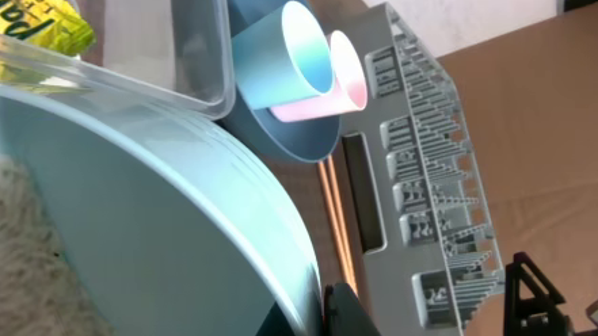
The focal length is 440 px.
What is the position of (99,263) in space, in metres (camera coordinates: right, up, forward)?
(-0.061, -0.029, 0.139)

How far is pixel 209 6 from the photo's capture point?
245 millimetres

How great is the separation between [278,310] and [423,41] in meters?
1.08

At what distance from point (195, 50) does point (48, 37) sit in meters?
0.07

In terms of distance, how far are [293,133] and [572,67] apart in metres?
0.88

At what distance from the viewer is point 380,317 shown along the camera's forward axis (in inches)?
20.95

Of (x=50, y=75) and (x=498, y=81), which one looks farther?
(x=498, y=81)

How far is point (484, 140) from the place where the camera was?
3.550 feet

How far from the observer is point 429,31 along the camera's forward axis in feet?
3.34

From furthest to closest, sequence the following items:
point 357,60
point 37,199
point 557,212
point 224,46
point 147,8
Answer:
1. point 557,212
2. point 357,60
3. point 147,8
4. point 224,46
5. point 37,199

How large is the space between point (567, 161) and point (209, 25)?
100.1 cm

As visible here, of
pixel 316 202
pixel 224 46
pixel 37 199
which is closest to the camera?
pixel 37 199

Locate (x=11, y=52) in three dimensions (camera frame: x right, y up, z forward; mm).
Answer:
(-91, 37, 140)

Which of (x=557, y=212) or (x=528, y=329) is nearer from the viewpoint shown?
(x=528, y=329)

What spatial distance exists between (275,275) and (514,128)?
3.664 feet

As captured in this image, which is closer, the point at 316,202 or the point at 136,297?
the point at 136,297

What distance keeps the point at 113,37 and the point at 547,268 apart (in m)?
1.04

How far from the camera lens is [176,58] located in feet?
0.80

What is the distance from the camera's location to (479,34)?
1069 mm

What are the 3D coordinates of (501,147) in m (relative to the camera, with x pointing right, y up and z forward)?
(0.498, 0.052, 1.061)

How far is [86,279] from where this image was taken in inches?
5.59

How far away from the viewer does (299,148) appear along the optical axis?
41.6 centimetres

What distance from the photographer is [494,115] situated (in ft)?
3.53
